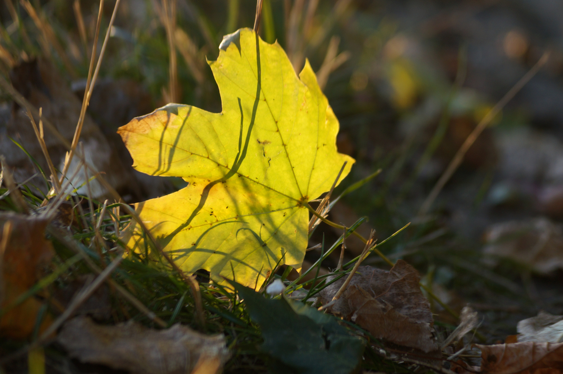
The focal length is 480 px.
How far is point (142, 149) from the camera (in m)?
0.187
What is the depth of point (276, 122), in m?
0.203
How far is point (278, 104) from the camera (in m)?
0.201
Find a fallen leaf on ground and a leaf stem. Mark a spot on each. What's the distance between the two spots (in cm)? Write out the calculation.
Fallen leaf on ground: pixel (240, 166), depth ≈ 20.3 cm
Leaf stem: pixel (331, 222), depth ≈ 20.4 cm
Difference in the image plane ≈ 4.5 cm
Depth difference = 20.4 - 20.3 = 0.1 cm
Straight-line distance = sqrt(difference in the image plane^2 + depth difference^2) = sqrt(4.5^2 + 0.1^2) = 4.5 cm
